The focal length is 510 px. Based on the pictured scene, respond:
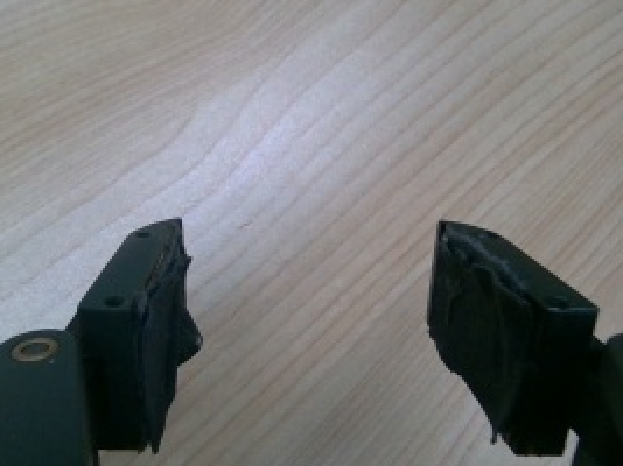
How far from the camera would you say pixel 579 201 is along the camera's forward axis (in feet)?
0.574

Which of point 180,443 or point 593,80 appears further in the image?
point 593,80

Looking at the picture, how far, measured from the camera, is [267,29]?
160 mm

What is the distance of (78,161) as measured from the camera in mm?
131

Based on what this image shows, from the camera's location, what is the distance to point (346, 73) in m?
0.163

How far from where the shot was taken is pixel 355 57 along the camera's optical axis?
6.53 inches

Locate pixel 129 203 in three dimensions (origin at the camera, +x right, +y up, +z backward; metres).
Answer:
(-0.049, 0.008, -0.132)

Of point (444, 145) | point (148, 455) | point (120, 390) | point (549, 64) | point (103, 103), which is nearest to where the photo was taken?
point (120, 390)

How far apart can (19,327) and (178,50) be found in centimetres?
9.0

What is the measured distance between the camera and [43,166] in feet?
0.422

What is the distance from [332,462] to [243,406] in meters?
0.027

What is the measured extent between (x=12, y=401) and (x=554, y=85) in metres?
0.190

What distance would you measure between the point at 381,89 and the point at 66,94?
3.73 inches

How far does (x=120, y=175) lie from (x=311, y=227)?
5.5 cm

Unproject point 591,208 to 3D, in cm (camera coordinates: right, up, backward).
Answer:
(9.1, 0.8, -17.5)

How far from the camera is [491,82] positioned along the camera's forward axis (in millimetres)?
178

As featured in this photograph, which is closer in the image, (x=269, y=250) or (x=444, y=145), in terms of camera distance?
(x=269, y=250)

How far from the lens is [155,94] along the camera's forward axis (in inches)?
5.64

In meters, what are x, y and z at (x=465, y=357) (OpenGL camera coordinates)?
(0.027, -0.022, -0.092)

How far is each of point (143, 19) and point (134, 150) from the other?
0.042 m

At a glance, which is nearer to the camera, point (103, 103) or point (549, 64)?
point (103, 103)

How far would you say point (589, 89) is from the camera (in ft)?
0.623

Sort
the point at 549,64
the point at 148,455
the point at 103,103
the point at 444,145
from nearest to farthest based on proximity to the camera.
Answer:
the point at 148,455 → the point at 103,103 → the point at 444,145 → the point at 549,64
